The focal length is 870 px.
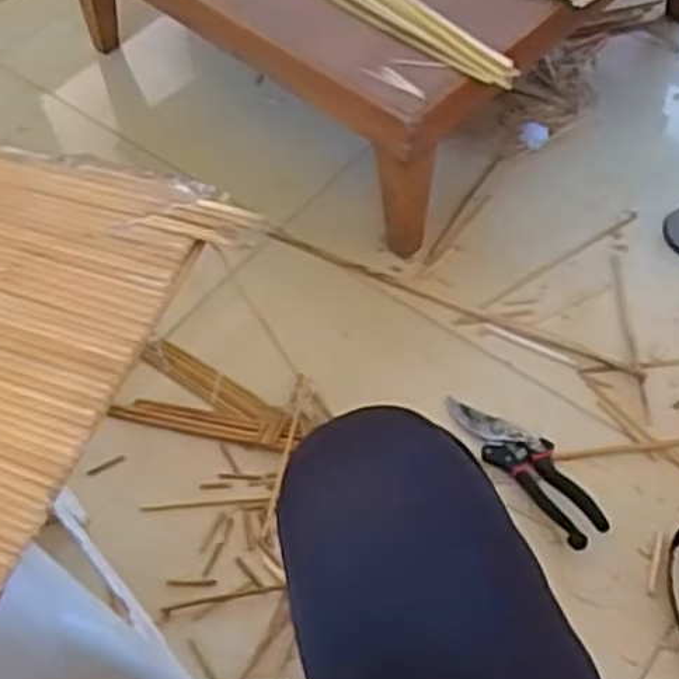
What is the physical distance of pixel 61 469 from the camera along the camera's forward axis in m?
0.399

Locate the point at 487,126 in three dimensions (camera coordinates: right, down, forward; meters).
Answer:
(0.199, -0.287, 1.176)

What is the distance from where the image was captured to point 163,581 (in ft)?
2.756

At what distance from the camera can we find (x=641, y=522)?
0.850m

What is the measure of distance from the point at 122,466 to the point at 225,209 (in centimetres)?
50.4

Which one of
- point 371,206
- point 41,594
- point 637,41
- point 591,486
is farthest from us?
point 637,41

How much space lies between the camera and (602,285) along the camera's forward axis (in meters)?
1.003

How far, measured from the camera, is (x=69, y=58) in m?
1.397

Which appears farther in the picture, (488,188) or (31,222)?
(488,188)

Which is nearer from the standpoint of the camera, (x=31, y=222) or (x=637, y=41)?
(x=31, y=222)

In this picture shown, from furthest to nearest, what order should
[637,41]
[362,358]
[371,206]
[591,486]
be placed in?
[637,41] > [371,206] > [362,358] > [591,486]

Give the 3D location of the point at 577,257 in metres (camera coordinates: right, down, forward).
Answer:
(0.277, -0.096, 1.028)

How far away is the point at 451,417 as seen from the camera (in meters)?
0.908

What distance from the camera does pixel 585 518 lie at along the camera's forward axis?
0.831m

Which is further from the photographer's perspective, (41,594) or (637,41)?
(637,41)

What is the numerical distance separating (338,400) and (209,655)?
0.929ft

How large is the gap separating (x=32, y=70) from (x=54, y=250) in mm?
1053

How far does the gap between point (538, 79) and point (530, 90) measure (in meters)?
0.026

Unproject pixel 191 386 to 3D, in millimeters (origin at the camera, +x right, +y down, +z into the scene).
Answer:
(-161, 51, 944)

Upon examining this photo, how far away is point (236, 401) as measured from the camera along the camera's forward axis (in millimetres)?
937

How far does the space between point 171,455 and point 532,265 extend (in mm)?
464

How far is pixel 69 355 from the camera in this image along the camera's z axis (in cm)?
42.7

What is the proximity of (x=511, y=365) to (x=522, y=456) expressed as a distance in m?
0.111
